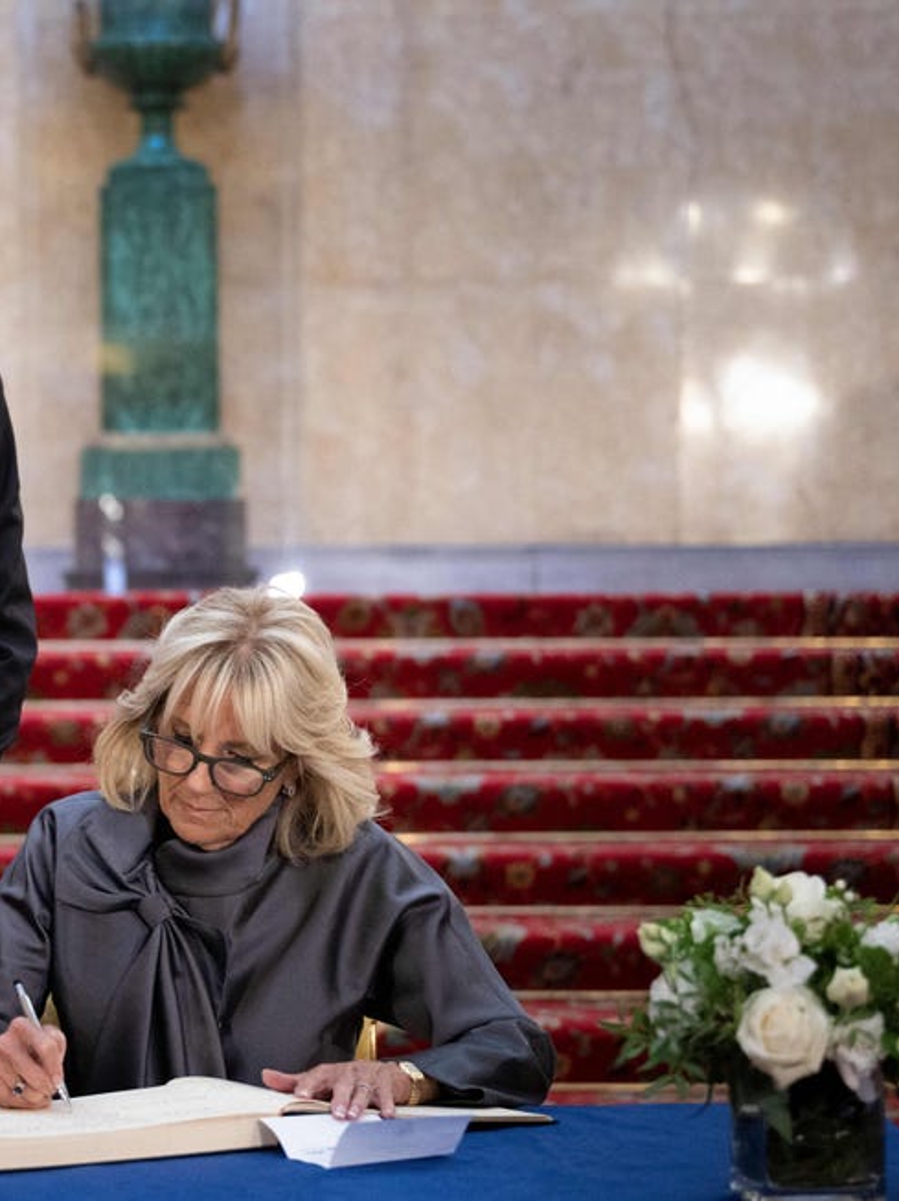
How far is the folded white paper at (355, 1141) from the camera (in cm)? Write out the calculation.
Endpoints: (265, 1125), (469, 1125)
True size ≈ 20.6 cm
Size in the image = 469 − 265 = 204 px
Focal length ≈ 2210 px
Distance = focal length × true size / size in the image = 2210 × 20.6 / 204 = 223.2 cm
